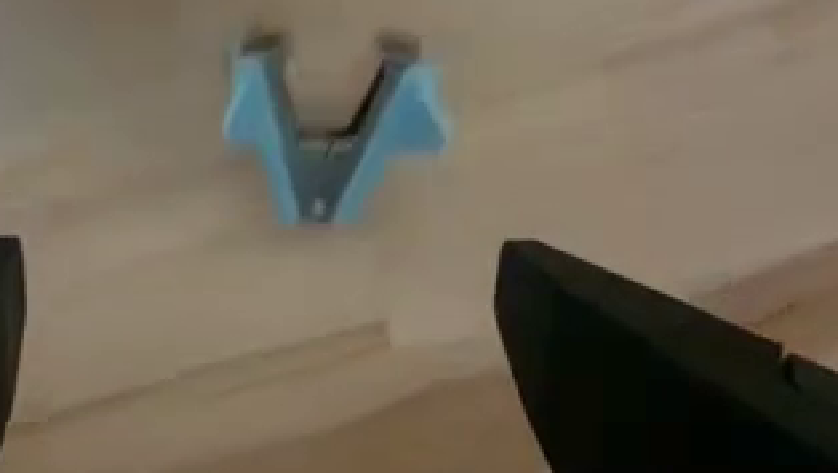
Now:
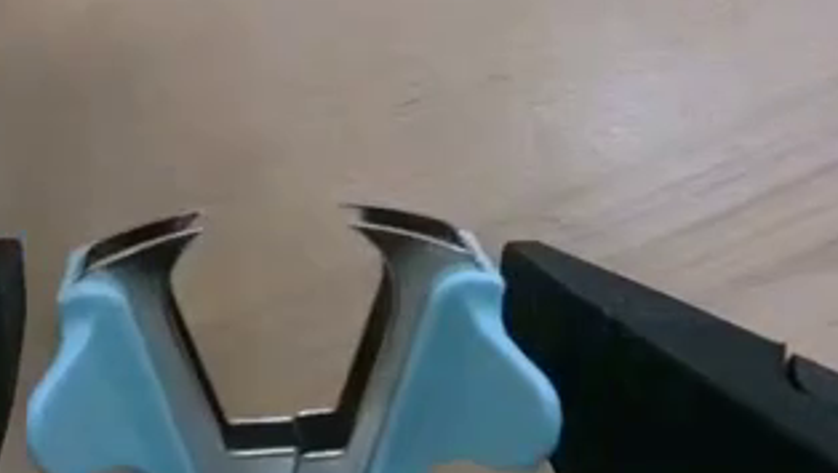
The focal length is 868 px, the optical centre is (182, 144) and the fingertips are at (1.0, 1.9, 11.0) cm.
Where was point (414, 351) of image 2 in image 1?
[388, 104]
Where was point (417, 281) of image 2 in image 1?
[394, 72]
